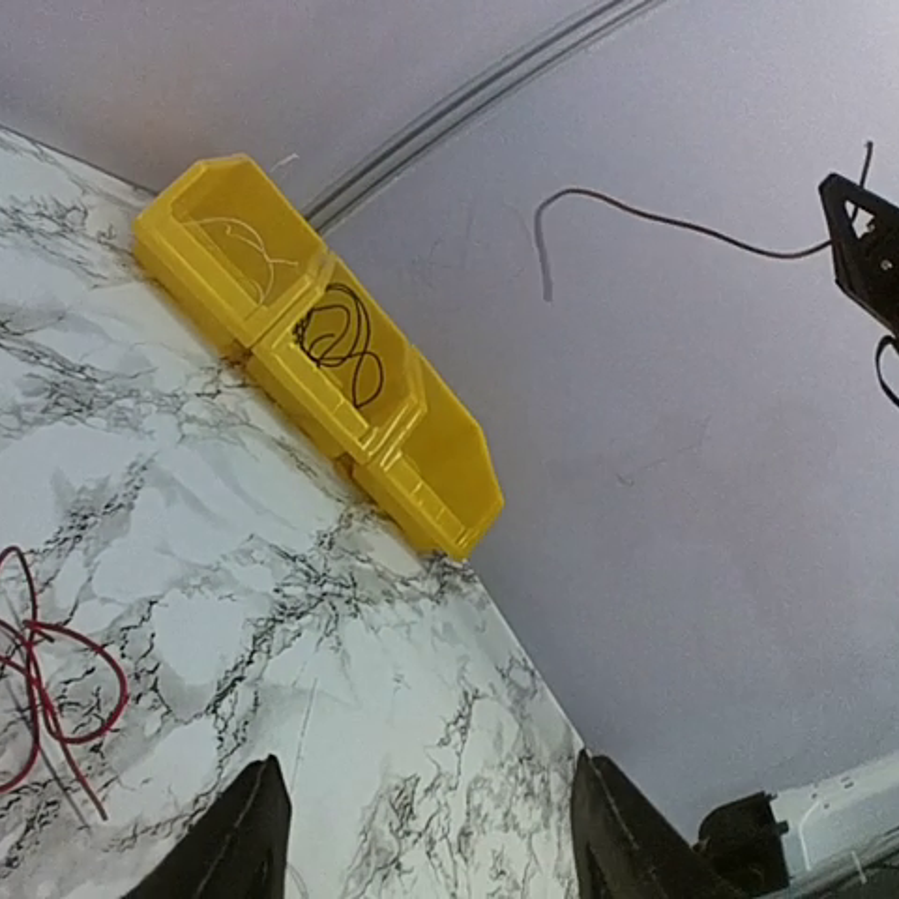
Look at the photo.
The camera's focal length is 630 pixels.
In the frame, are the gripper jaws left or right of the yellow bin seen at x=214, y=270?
right
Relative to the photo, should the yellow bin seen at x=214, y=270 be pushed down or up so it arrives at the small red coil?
down
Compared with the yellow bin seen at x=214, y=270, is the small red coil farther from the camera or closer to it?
closer
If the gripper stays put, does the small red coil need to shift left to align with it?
no
